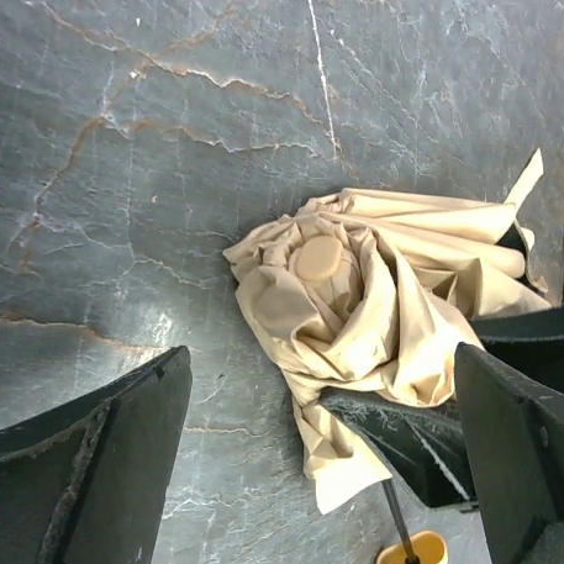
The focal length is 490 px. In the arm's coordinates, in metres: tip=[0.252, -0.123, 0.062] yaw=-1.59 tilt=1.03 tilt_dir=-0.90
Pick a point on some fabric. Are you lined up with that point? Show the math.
Fabric: pixel (341, 321)
Going straight down, the gripper lands at: (203, 323)
Offset right in the picture: about 0.028 m
Offset up in the picture: about 0.003 m
Picture right, in the arm's axes = (cos(yaw), sin(yaw)) = (cos(-1.59), sin(-1.59)) = (-0.019, -1.000)
Picture up, in the arm's axes = (-sin(yaw), cos(yaw)) = (1.000, -0.019)
Move = offset right * picture right + offset up * picture up = 0.028 * (-0.019, -1.000) + 0.003 * (1.000, -0.019) = (0.002, -0.028) m
Goal = tip + move = (0.252, -0.123) + (0.002, -0.028) = (0.254, -0.151) m
Length of the move = sqrt(0.002^2 + (-0.028)^2) = 0.028 m
Lined up (within 0.02 m)? 0.028 >= 0.02, so no
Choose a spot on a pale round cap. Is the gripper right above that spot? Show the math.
Pale round cap: pixel (322, 252)
Going straight down, the gripper lands at: (203, 323)
Offset right in the picture: about 0.034 m
Offset up in the picture: about 0.026 m
Picture right, in the arm's axes = (cos(yaw), sin(yaw)) = (cos(-1.59), sin(-1.59)) = (-0.019, -1.000)
Picture up, in the arm's axes = (-sin(yaw), cos(yaw)) = (1.000, -0.019)
Move = offset right * picture right + offset up * picture up = 0.034 * (-0.019, -1.000) + 0.026 * (1.000, -0.019) = (0.025, -0.034) m
Goal = tip + move = (0.252, -0.123) + (0.025, -0.034) = (0.277, -0.157) m
Length of the move = sqrt(0.025^2 + (-0.034)^2) = 0.042 m
Lined up (within 0.02 m)? 0.042 >= 0.02, so no
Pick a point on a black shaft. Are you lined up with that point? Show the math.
Black shaft: pixel (412, 562)
Going straight down, the gripper lands at: (203, 323)
Offset right in the picture: about 0.158 m
Offset up in the picture: about -0.231 m
Picture right, in the arm's axes = (cos(yaw), sin(yaw)) = (cos(-1.59), sin(-1.59)) = (-0.019, -1.000)
Picture up, in the arm's axes = (-sin(yaw), cos(yaw)) = (1.000, -0.019)
Move = offset right * picture right + offset up * picture up = 0.158 * (-0.019, -1.000) + (-0.231) * (1.000, -0.019) = (-0.234, -0.154) m
Goal = tip + move = (0.252, -0.123) + (-0.234, -0.154) = (0.018, -0.277) m
Length of the move = sqrt((-0.234)^2 + (-0.154)^2) = 0.280 m
Lined up (within 0.02 m)? 0.280 >= 0.02, so no
